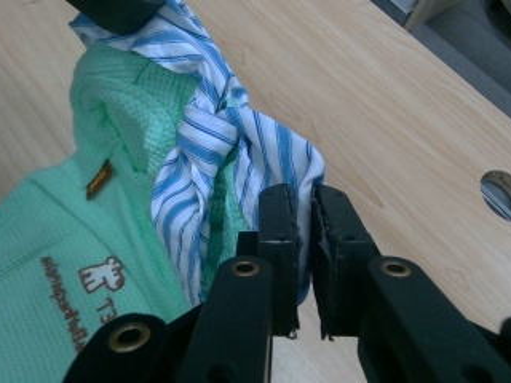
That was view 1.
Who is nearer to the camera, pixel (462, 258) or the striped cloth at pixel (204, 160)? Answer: the striped cloth at pixel (204, 160)
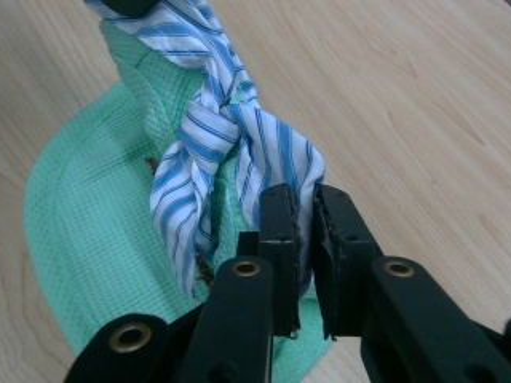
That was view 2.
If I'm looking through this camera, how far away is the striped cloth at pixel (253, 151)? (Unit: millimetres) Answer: approx. 97 millimeters
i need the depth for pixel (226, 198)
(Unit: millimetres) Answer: approx. 100 millimeters
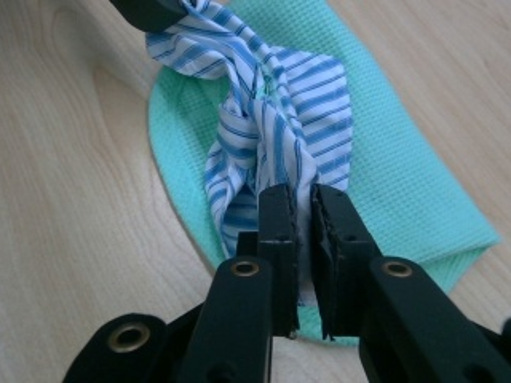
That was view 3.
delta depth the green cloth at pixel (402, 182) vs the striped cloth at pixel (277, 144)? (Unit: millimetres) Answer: approx. 61 millimeters
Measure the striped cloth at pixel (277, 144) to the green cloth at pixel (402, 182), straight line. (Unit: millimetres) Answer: approx. 87 millimeters
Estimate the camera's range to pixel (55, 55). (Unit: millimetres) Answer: approx. 171 millimeters
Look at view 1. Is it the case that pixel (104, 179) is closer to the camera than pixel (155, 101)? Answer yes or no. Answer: no
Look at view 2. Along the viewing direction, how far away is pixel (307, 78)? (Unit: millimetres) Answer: approx. 242 millimeters
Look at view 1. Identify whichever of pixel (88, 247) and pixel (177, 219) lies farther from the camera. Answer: pixel (88, 247)
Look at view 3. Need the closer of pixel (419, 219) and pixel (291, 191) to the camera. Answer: pixel (291, 191)
